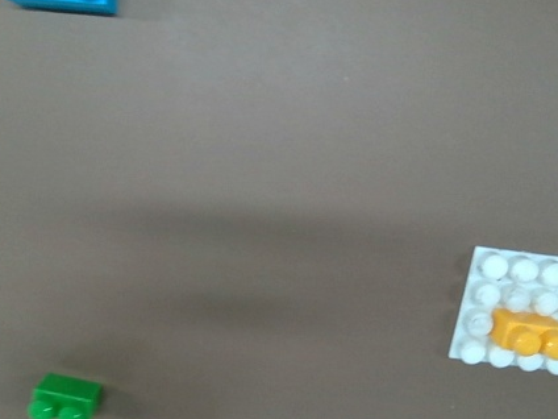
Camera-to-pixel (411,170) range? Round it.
Pixel (411,170) sits about 21 inches away.

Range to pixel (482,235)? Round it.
The depth is 22 inches.

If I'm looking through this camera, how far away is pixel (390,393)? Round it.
Looks like 23 inches.

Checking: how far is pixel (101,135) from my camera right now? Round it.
20 inches, roughly.

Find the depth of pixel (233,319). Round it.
22 inches or so.

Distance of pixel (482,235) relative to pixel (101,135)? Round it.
Best guess: 16 inches.

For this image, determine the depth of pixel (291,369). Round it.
The camera is 22 inches from pixel (291,369).

